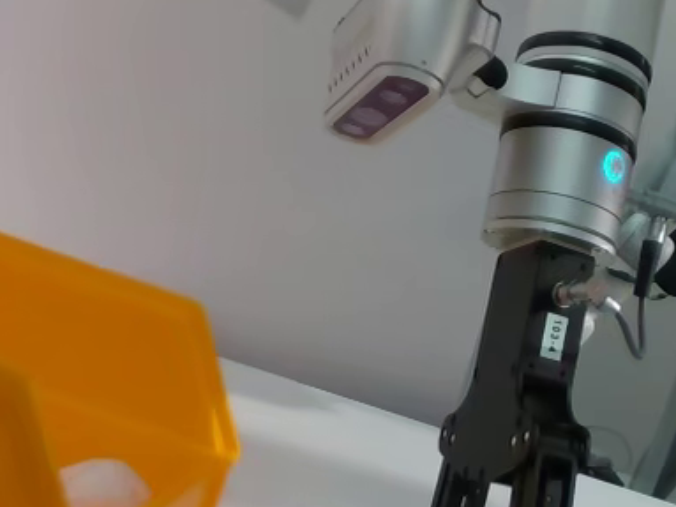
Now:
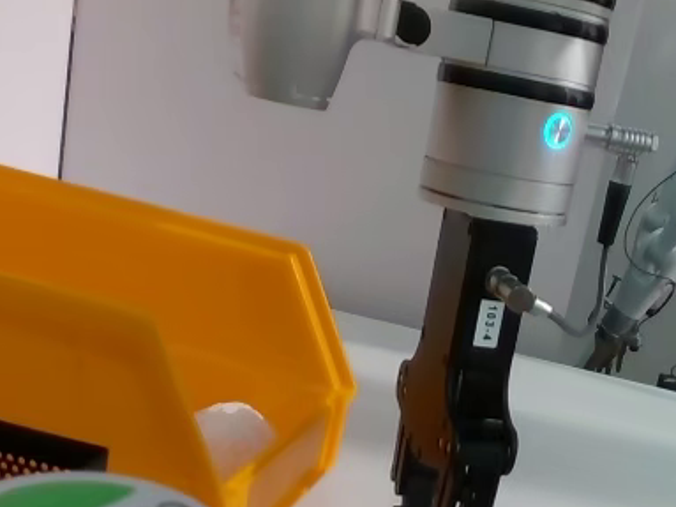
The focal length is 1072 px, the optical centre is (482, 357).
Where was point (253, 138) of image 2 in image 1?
[159, 180]
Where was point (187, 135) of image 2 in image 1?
[91, 170]
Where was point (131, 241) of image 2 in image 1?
[16, 282]
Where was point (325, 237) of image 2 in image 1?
[225, 286]
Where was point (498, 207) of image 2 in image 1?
moved
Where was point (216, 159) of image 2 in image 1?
[118, 198]
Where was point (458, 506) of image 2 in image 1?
moved
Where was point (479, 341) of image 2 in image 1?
moved
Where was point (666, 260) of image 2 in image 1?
hidden
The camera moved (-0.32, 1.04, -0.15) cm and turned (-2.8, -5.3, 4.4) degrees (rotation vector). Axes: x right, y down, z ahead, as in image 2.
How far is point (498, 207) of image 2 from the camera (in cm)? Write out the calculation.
Match in image 1: it moved, so can't triangulate
Depth ≈ 34.4 cm
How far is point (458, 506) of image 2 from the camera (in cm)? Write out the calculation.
Match in image 1: it moved, so can't triangulate
Depth ≈ 37.6 cm
